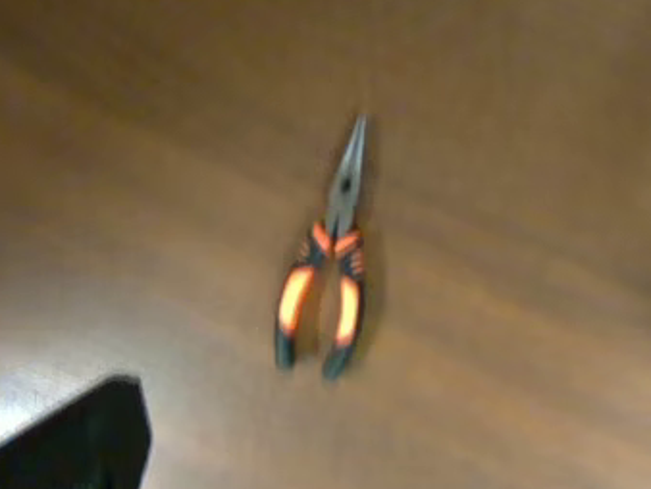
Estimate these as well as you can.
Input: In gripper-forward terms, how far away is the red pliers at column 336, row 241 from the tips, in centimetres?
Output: 27.2
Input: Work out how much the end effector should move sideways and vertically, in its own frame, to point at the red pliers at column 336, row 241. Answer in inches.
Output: left: 1.8 and down: 5.4
